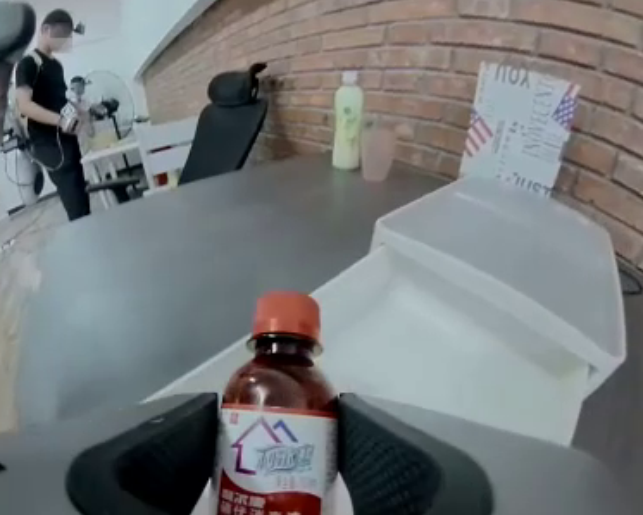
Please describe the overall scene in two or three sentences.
A gripper with black fingers holds a bottle with a red cap above a grey table, near a white container with a translucent lid or cover. A pale green bottle, a translucent cup and a printed card stand further back by a brick wall. In the background, there are a black office chair, a fan and a person in dark clothing.

Is the point at (x=130, y=224) nearer to the point the photo was taken from than the point at (x=381, y=503)? Reply YES or NO.
NO

From the camera's point of view, is the point at (x=424, y=240) or the point at (x=485, y=142) farther away?
the point at (x=485, y=142)

Kindly provide the distance between the point at (x=485, y=142) and the small brown bottle at (x=274, y=459). Report lengths in centimeters.
55.8cm

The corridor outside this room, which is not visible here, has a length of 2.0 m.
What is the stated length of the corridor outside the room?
2.0 m

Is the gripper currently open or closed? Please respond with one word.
Closed

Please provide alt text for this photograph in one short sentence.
A gripper holds a red-capped bottle in front of an open white container on a grey table.

Tell me the distance from the viewpoint to the small brown bottle at (x=274, y=459). Report lengths in centimeters.
7.2cm

